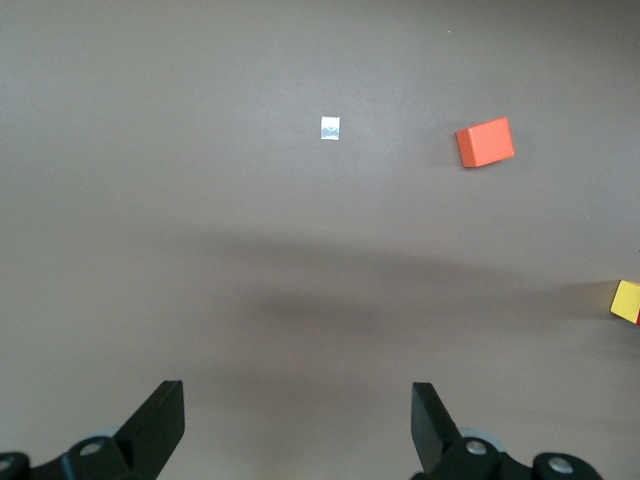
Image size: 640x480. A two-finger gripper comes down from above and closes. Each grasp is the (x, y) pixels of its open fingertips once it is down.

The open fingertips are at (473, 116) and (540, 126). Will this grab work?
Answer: No

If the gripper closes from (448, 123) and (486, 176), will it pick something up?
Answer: Yes

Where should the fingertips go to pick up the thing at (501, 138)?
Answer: [[453, 164], [510, 120]]

